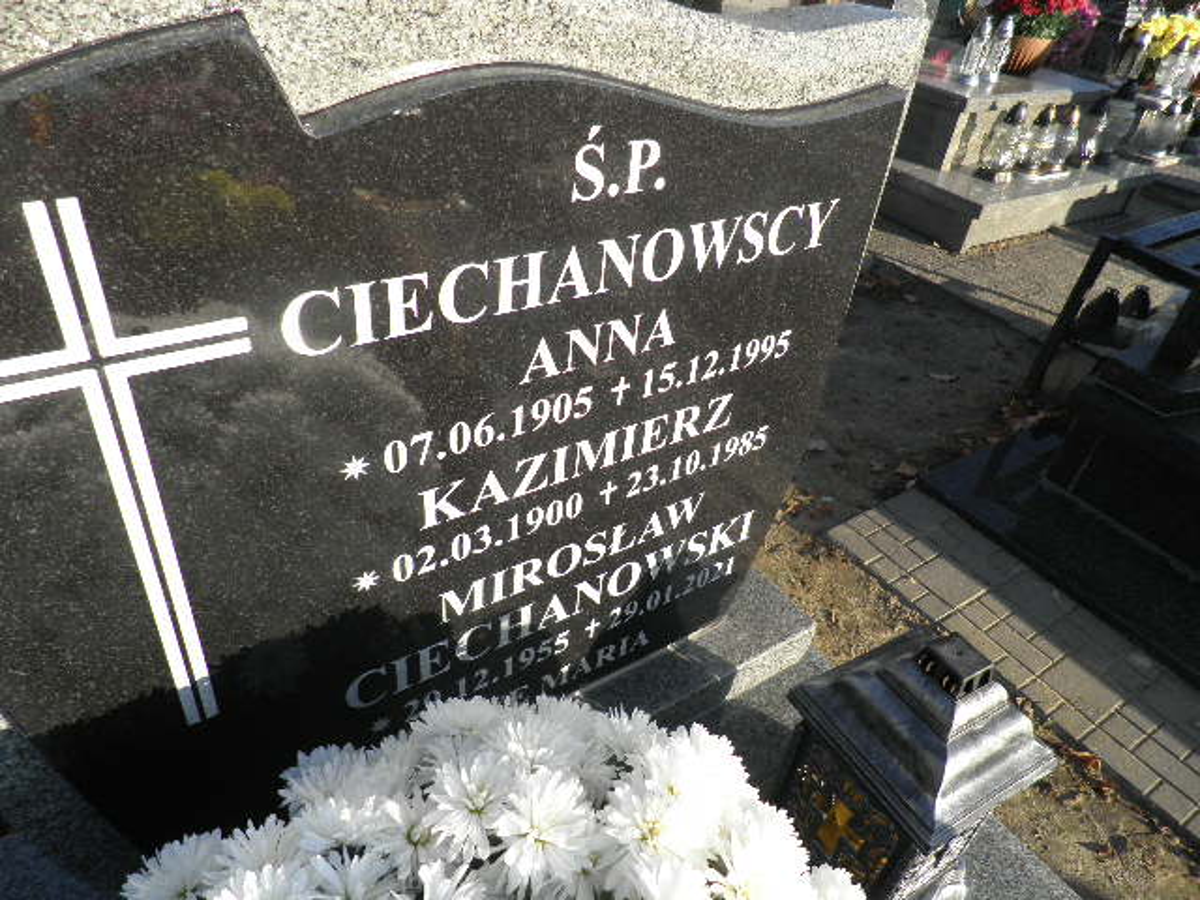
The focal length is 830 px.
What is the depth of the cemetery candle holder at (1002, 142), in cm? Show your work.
Edges: (1023, 102), (989, 181)
Actual size ≈ 38.7 cm
Size in pixels = √((1023 - 989)² + (181 - 102)²) = 86 px
Depth = focal length · actual size / size in pixels = 830 · 38.7 / 86 = 373.5 cm
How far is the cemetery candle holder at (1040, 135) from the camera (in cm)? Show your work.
Edges: (1052, 104), (1030, 175)
Actual size ≈ 34.1 cm
Size in pixels = √((1052 - 1030)² + (175 - 104)²) = 74 px
Depth = focal length · actual size / size in pixels = 830 · 34.1 / 74 = 382.5 cm
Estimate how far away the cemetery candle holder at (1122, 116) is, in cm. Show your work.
Edges: (1126, 85), (1111, 160)
Actual size ≈ 38.5 cm
Size in pixels = √((1126 - 1111)² + (160 - 85)²) = 76 px
Depth = focal length · actual size / size in pixels = 830 · 38.5 / 76 = 420.5 cm
